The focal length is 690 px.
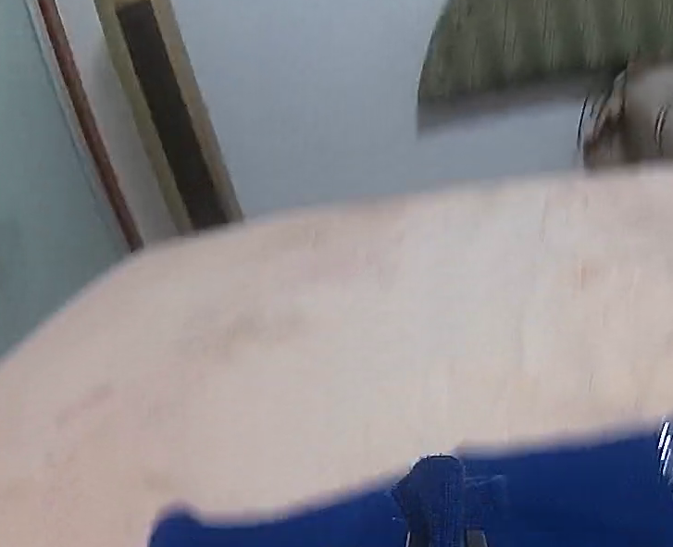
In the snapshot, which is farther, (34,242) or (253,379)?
(34,242)

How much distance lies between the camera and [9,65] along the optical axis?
4.254 feet

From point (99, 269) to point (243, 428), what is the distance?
1.223 m

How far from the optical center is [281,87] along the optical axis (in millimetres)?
1416

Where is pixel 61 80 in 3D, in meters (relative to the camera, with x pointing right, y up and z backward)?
(-0.640, 0.457, -1.466)

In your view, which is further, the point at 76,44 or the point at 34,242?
the point at 76,44

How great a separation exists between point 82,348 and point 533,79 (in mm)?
1014

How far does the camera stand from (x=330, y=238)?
0.632 meters

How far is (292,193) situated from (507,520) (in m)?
1.307

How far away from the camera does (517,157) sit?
1.372 m

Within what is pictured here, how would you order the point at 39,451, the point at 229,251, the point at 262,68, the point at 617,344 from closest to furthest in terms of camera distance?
the point at 617,344
the point at 39,451
the point at 229,251
the point at 262,68

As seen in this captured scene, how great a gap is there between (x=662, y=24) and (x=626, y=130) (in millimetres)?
278

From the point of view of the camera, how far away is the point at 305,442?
0.341 meters

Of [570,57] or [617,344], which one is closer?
[617,344]

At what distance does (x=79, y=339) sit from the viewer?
614 mm

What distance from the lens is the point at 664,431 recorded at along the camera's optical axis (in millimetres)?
252

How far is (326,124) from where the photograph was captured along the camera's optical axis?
1.429m

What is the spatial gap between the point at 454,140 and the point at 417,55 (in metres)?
0.194

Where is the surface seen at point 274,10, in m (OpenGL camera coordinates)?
(-0.141, 0.546, -1.356)

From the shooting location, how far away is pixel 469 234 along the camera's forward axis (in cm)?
53.0

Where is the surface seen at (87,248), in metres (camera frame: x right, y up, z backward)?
(-0.555, 0.069, -1.468)

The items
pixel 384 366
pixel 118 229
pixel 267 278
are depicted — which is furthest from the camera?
pixel 118 229

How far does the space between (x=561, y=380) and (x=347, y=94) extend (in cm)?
116.0
